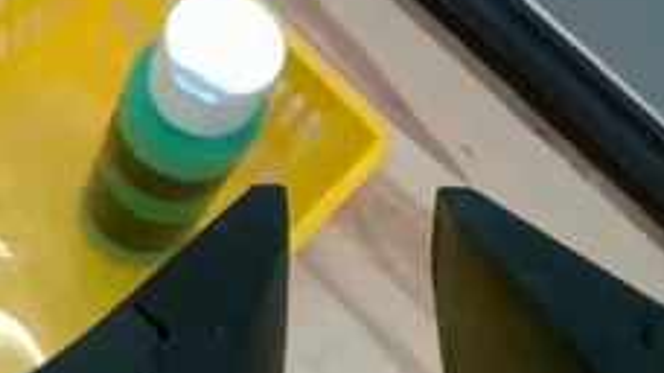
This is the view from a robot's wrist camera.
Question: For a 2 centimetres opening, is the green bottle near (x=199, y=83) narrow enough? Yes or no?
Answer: no

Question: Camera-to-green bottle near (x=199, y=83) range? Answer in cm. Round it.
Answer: 20 centimetres

